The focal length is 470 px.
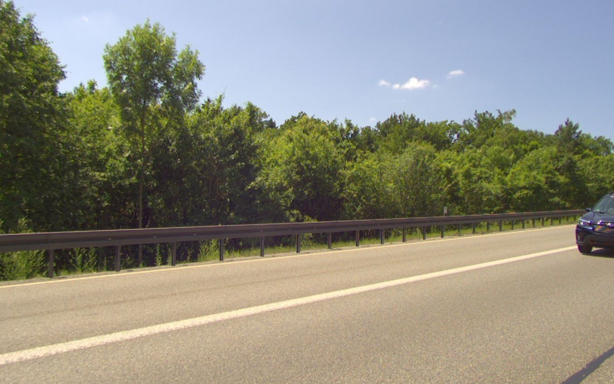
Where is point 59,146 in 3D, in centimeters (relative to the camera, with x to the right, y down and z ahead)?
(-825, -145, 1486)

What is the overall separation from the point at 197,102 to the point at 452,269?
1384 centimetres

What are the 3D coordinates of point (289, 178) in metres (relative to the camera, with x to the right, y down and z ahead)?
(-0.81, -0.57, 20.60)

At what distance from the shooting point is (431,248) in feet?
45.3

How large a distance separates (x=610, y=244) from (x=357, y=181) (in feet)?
38.6

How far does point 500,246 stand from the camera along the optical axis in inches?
573

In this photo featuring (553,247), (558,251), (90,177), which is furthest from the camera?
(90,177)

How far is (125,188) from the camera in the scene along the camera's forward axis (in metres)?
17.4

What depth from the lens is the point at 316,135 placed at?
1020 inches

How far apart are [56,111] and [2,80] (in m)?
1.92

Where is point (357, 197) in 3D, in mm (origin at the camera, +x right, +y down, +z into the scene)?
(2381, 258, 22714)

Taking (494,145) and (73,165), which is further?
(494,145)

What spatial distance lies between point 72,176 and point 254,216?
6953mm

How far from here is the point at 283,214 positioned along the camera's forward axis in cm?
1970

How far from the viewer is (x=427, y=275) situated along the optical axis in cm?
903

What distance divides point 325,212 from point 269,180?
19.2ft

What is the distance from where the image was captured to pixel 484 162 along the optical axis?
149ft

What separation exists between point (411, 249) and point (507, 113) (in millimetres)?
45972

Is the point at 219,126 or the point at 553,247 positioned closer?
the point at 553,247

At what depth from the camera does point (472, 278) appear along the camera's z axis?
881cm

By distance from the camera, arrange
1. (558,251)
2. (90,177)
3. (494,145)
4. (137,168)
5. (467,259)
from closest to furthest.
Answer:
1. (467,259)
2. (558,251)
3. (90,177)
4. (137,168)
5. (494,145)

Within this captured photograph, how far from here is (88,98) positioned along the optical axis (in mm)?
25983
